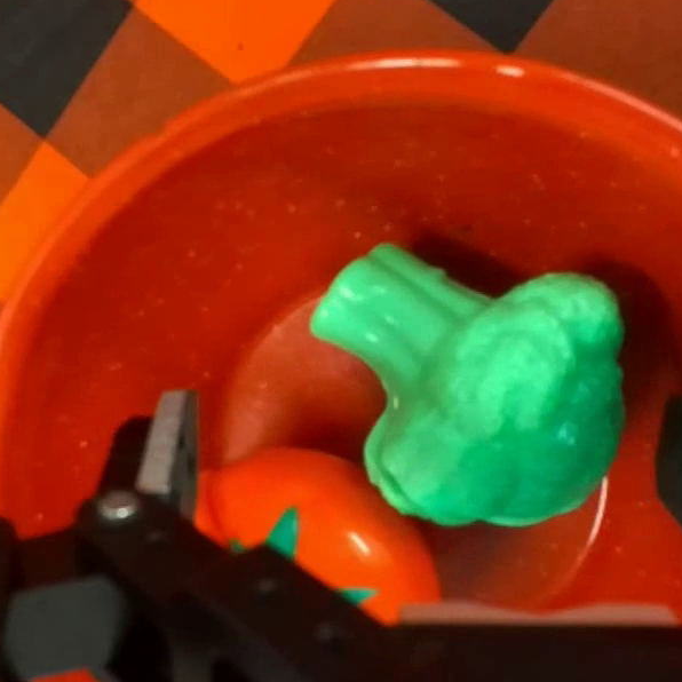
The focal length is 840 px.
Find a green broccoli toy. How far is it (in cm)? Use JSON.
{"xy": [497, 431], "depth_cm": 14.8}
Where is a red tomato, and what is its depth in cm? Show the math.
Pixel: (359, 544)
Edge pixels: (215, 469), (435, 574)
Size in the image = √((435 − 215)² + (574 − 469)²) = 244 px
Actual size ≈ 4.9 cm
Distance = focal length × actual size / size in the image = 840 × 4.9 / 244 = 16.9 cm
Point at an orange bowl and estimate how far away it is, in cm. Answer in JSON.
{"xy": [472, 157], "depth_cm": 15.5}
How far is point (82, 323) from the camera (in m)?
0.169
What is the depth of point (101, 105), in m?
0.209
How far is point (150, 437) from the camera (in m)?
0.137
